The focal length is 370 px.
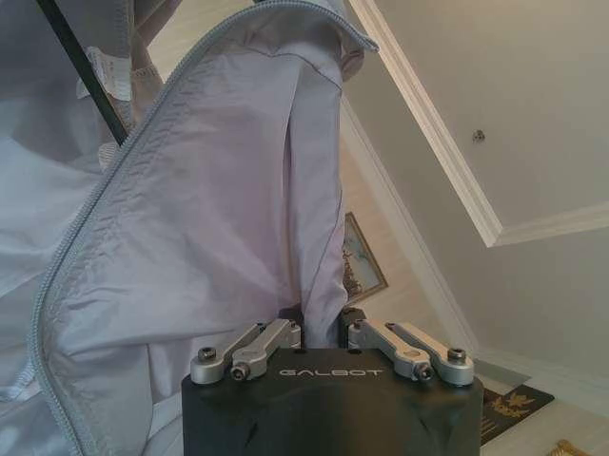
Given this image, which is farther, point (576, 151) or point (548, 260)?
point (548, 260)

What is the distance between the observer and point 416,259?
3708 mm

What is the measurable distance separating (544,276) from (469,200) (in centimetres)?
73.2

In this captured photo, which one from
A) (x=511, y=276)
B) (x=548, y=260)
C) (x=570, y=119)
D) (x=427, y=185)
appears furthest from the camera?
(x=427, y=185)

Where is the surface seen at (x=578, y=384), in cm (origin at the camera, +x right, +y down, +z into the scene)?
(180.3, 100.0, 238.6)

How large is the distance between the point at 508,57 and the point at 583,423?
2.080 m

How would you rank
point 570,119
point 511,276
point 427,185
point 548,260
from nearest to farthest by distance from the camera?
point 570,119, point 548,260, point 511,276, point 427,185

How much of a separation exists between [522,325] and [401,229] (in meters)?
1.373

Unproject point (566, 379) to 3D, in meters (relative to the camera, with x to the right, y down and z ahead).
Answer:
(1.805, 1.012, 2.490)

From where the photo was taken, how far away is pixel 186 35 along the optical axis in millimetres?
3849

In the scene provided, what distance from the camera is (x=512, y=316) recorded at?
286.9 centimetres

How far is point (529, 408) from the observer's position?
2396mm

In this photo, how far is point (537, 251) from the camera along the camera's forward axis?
2293mm

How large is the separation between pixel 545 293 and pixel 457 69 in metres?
1.562

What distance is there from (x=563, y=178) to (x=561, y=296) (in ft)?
2.508

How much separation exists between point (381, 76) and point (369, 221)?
1.364 m

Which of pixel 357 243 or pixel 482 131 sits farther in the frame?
pixel 357 243

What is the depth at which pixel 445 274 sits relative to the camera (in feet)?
11.735

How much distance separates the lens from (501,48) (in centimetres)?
201.8

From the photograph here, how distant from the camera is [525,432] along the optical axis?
221.9 centimetres

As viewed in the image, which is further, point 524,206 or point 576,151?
point 524,206

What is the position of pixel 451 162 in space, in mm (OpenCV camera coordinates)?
(1148, -511, 2807)

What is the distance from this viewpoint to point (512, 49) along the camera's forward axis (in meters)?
1.957
